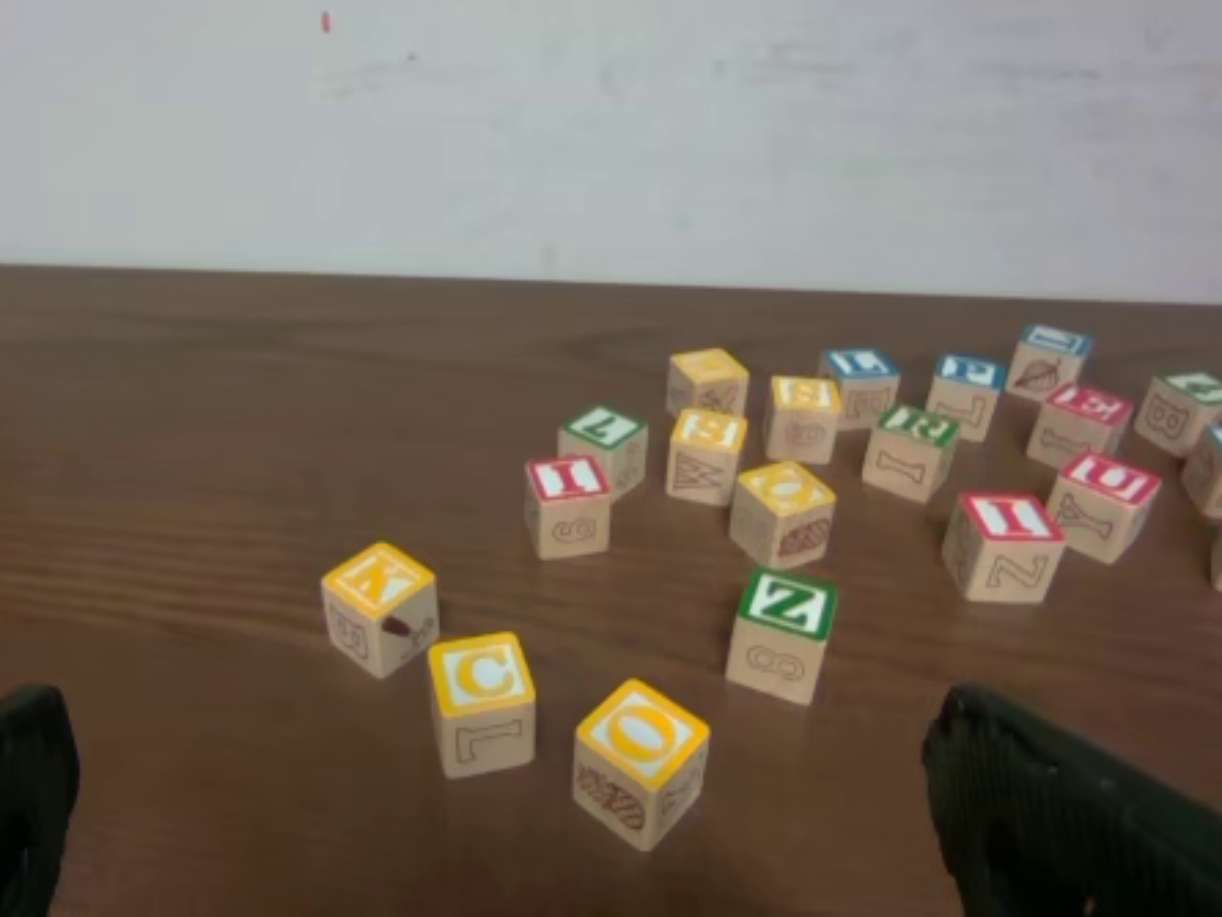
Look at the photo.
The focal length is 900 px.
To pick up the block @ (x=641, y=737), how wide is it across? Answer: 4.1 centimeters
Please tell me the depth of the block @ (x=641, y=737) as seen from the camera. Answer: 25.7 centimeters
